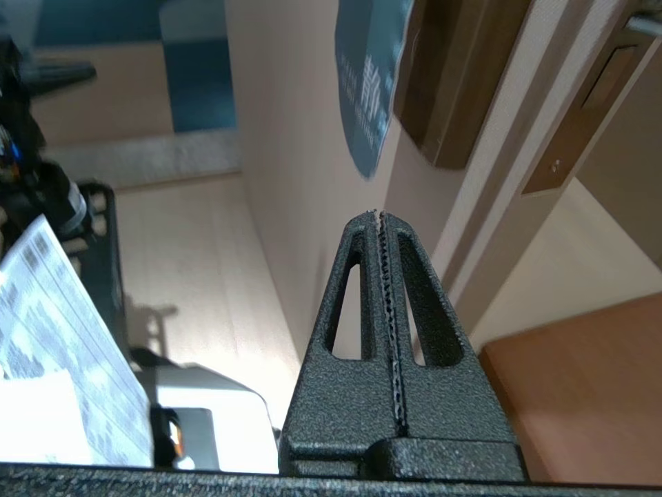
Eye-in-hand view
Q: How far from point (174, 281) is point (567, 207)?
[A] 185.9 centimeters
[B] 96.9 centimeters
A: B
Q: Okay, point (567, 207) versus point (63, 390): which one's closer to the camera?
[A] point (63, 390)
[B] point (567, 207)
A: A
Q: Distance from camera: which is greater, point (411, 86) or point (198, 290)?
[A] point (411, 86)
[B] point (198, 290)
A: B
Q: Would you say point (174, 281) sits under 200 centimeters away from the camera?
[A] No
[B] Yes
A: B
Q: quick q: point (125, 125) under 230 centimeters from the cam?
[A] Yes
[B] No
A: A
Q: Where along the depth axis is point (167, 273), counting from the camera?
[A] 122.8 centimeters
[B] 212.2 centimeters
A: A
